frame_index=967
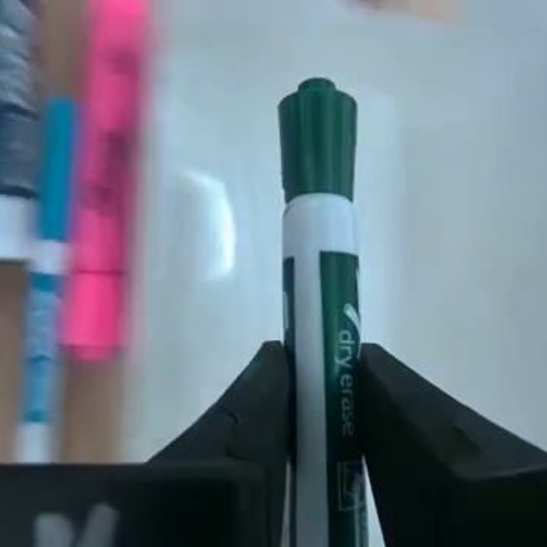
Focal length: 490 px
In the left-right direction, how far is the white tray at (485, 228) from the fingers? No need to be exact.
right: 9 cm
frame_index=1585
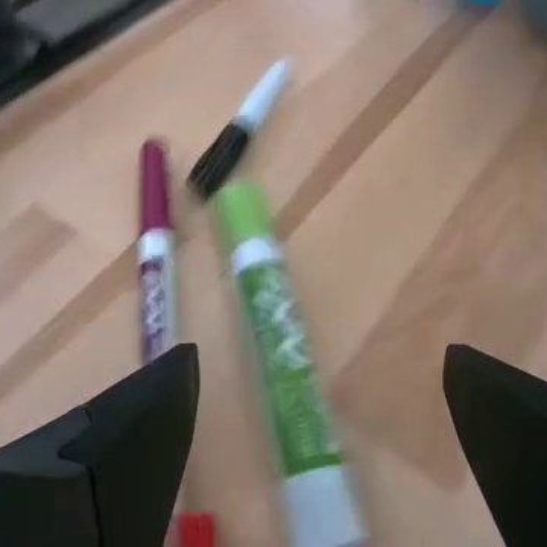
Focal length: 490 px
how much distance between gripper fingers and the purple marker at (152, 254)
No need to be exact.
approximately 8 cm
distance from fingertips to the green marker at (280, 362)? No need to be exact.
approximately 3 cm
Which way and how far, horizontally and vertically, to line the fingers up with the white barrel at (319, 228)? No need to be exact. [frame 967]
left: 0 cm; up: 3 cm
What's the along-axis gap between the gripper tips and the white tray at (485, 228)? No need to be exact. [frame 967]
approximately 14 cm
